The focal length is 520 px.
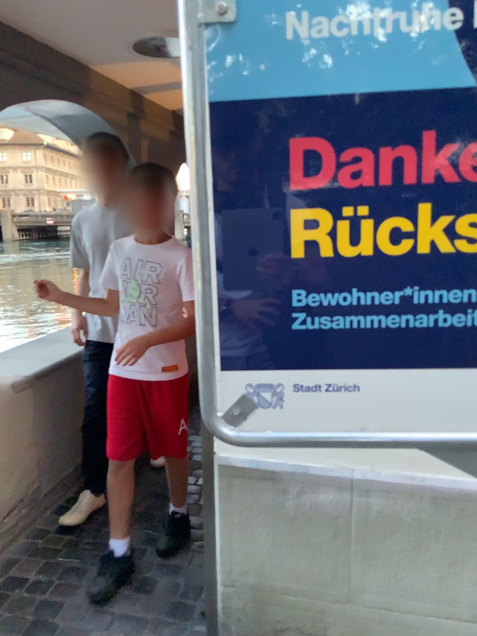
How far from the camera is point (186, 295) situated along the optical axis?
6.85 ft

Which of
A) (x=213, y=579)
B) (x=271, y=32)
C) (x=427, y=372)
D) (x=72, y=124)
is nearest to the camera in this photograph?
(x=271, y=32)

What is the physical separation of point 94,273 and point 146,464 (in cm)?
91

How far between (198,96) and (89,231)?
1.89m

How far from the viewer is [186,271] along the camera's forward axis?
6.63 feet

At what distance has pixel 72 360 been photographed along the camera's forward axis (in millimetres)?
2684

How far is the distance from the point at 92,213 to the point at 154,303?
0.81m

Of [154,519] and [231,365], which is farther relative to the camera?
[154,519]

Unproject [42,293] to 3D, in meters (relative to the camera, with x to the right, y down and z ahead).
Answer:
(-0.74, -0.07, 1.98)

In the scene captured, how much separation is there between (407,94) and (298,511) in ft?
3.63

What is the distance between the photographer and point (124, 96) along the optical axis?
10.8 feet

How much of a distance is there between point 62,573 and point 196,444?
36.7 inches

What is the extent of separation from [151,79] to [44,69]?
0.71 meters

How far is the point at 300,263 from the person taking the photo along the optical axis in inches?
30.3

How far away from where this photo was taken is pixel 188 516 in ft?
7.07

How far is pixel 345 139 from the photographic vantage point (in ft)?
2.40

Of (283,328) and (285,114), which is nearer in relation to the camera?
(285,114)

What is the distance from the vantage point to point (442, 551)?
4.46 feet

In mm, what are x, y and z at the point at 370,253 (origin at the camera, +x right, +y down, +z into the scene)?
(191, -83, 756)

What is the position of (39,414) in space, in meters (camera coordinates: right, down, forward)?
(-0.92, 0.48, 2.44)

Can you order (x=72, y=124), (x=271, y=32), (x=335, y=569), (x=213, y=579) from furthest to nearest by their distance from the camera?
(x=72, y=124) > (x=213, y=579) > (x=335, y=569) > (x=271, y=32)

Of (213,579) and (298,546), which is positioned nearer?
(298,546)

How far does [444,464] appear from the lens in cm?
123
